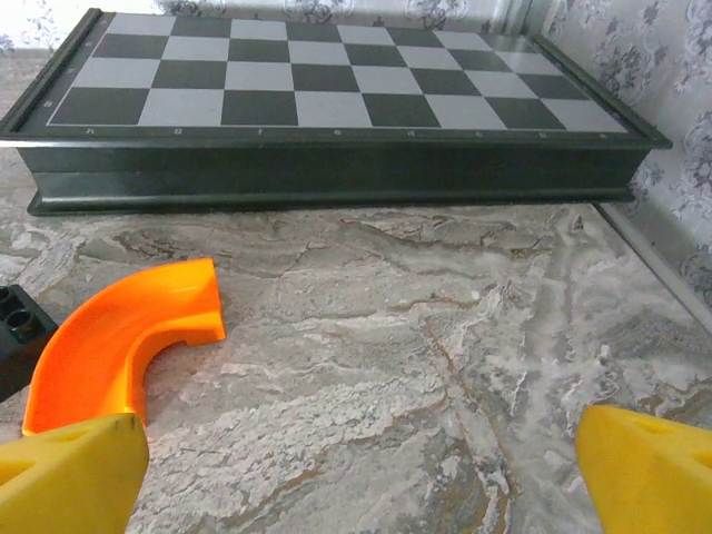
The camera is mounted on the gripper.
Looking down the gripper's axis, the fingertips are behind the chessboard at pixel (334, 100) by 19.8 centimetres.
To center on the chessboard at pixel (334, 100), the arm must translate left.
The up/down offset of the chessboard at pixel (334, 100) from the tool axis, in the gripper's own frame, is 5.2 centimetres up.
